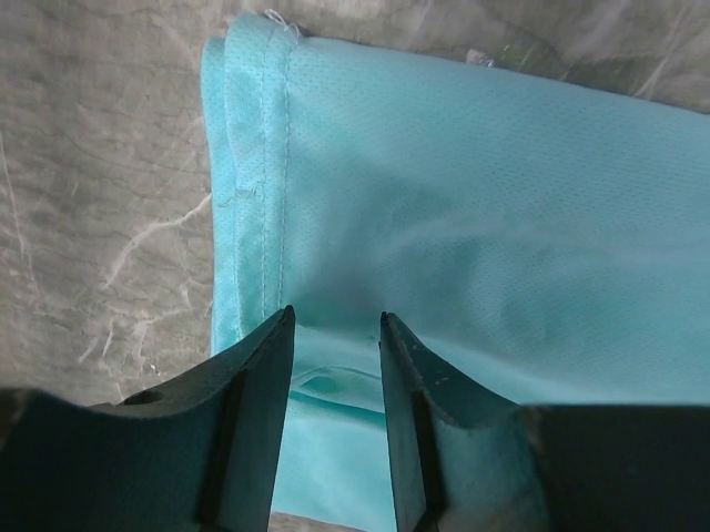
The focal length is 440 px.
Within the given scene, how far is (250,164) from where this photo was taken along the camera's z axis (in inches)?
5.14

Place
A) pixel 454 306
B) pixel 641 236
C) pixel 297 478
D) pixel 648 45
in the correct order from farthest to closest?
1. pixel 297 478
2. pixel 454 306
3. pixel 641 236
4. pixel 648 45

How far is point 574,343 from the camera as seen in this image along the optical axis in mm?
144

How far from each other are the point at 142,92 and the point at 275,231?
0.057m

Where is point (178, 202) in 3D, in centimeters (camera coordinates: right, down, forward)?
(-6.0, -2.3, 14.7)

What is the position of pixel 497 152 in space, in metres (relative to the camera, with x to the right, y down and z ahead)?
(0.039, -0.032, 0.118)

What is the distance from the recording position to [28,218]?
16.1 centimetres

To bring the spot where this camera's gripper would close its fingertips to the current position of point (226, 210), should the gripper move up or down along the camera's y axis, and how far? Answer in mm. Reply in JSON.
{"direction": "up", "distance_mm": 37}

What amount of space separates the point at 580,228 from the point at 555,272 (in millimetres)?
16

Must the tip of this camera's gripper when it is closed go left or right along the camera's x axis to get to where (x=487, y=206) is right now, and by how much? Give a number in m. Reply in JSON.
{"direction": "right", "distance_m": 0.045}

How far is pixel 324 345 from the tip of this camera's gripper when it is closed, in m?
0.018

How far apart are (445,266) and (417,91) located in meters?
0.054

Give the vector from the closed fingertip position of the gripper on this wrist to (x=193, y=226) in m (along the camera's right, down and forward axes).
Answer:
(-0.050, -0.032, 0.002)

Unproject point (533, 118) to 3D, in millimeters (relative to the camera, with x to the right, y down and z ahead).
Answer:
(47, -39, 112)

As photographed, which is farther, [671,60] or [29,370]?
[29,370]

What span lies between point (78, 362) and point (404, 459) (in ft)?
0.616

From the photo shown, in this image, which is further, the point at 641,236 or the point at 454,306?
the point at 454,306

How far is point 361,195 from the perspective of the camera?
132 mm

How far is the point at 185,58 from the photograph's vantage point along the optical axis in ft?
0.395

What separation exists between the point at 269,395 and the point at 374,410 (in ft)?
0.265

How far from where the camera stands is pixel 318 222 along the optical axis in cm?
13.8

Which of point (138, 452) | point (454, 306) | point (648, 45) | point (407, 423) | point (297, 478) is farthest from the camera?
point (297, 478)

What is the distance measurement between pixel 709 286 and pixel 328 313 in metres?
0.118

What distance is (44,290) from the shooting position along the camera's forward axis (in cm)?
18.1

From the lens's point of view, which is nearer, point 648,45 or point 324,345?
point 648,45

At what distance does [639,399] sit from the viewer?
15.1cm

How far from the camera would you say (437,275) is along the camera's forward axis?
0.141 metres
